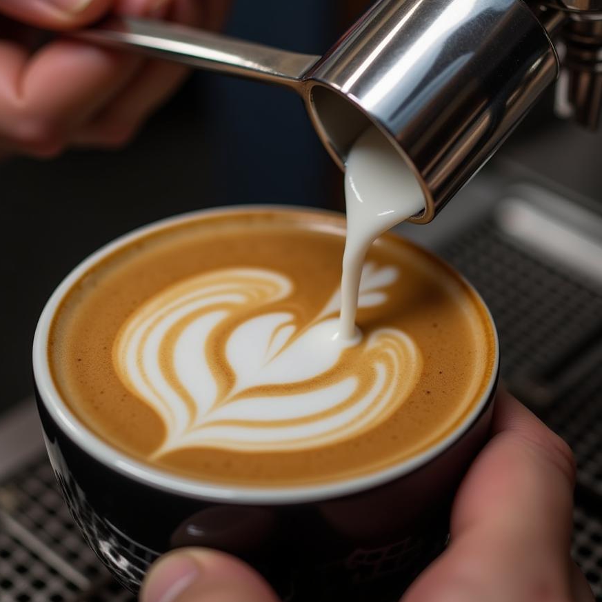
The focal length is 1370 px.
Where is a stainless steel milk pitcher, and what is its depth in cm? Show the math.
Pixel: (398, 67)
Edge pixels: (81, 36), (558, 71)
Span in the image = √((558 - 81)² + (71 - 36)²) = 478 px
Actual span ≈ 10.3 cm
Depth = focal length · actual span / span in the image = 1370 · 10.3 / 478 = 29.5 cm
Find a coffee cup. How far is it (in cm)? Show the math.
Pixel: (248, 506)
Edge pixels: (36, 372), (449, 506)
Span in the image = √((449 - 36)² + (506 - 372)²) = 434 px
Actual span ≈ 9.3 cm
Depth = focal length · actual span / span in the image = 1370 · 9.3 / 434 = 29.4 cm
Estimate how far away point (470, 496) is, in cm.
29.6
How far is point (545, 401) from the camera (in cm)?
38.6
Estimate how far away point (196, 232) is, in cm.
37.3
